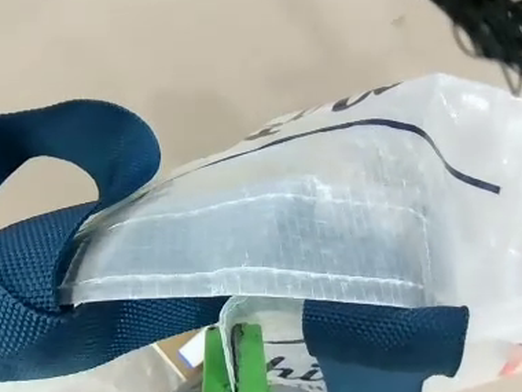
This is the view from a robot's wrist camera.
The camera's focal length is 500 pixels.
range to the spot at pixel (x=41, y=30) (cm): 42
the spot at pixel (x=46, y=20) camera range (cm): 42
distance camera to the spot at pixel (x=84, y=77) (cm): 41
